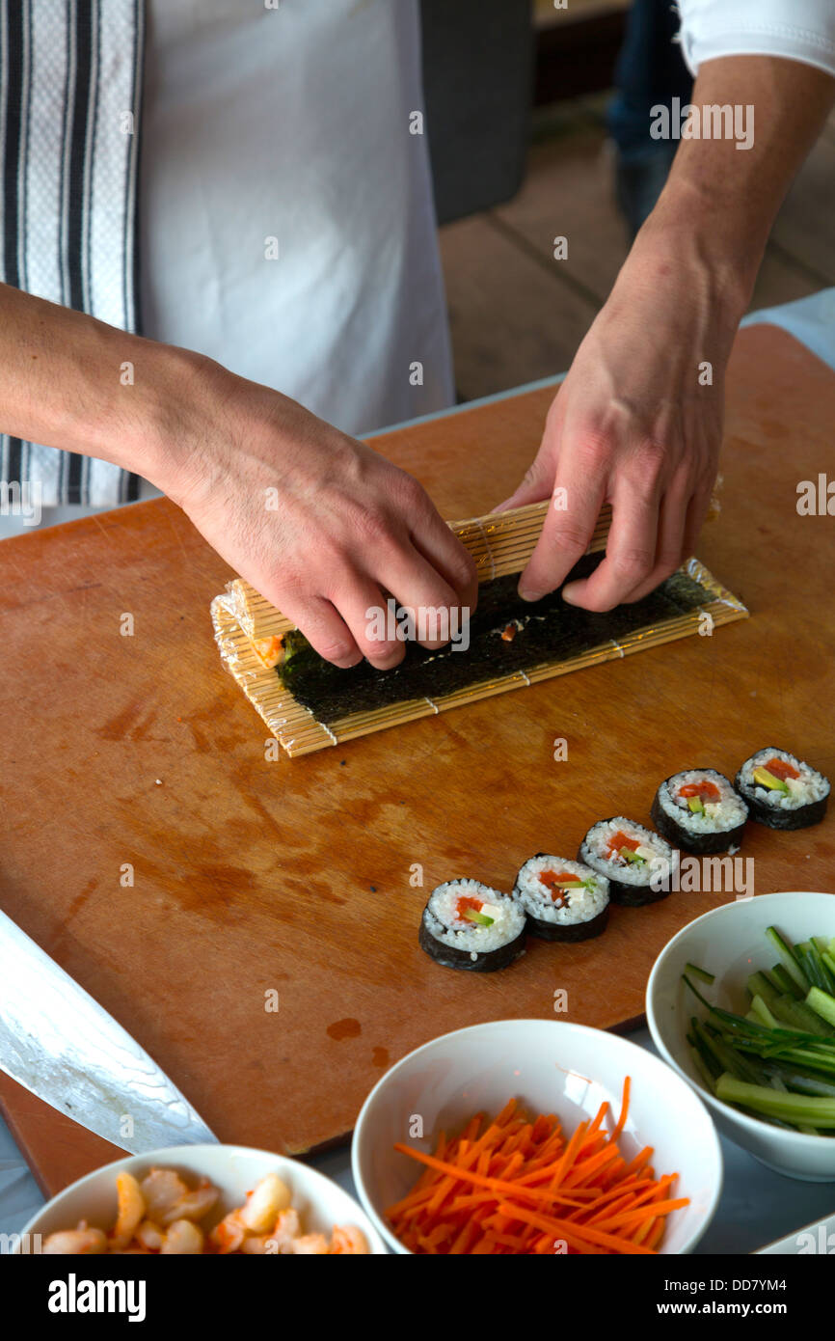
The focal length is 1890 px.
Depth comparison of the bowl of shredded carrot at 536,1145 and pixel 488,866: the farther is pixel 488,866.
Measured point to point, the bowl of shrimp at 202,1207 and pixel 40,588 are 42.7 cm apart.
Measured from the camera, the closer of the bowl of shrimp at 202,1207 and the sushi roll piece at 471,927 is the bowl of shrimp.
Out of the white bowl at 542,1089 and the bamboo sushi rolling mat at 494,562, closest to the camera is the white bowl.
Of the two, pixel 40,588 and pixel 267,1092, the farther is pixel 40,588.
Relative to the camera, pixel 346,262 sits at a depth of 119.9 cm.
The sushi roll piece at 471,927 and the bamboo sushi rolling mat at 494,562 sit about 21.5 cm from each other.
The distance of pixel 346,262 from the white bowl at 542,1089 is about 62.4 cm.
